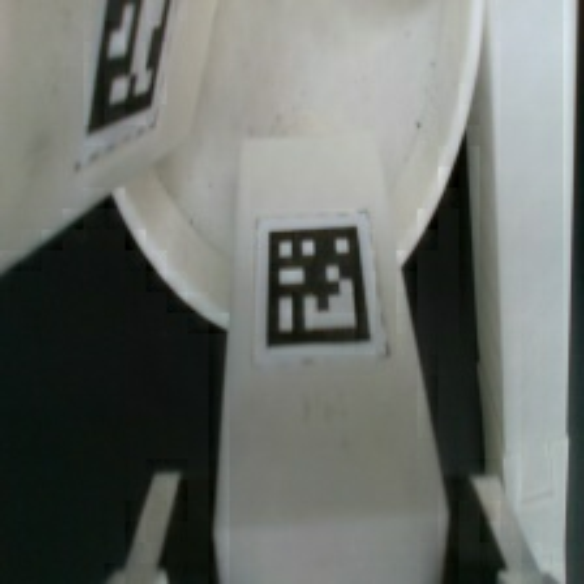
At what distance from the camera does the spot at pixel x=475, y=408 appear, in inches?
6.9 inches
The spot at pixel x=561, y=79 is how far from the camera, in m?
0.105 metres
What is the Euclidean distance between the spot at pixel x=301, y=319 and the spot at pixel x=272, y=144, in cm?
4.9 centimetres
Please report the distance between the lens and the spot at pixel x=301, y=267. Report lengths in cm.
8.8 centimetres
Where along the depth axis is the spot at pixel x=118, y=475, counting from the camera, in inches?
8.0 inches
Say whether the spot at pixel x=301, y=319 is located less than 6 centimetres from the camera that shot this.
nope
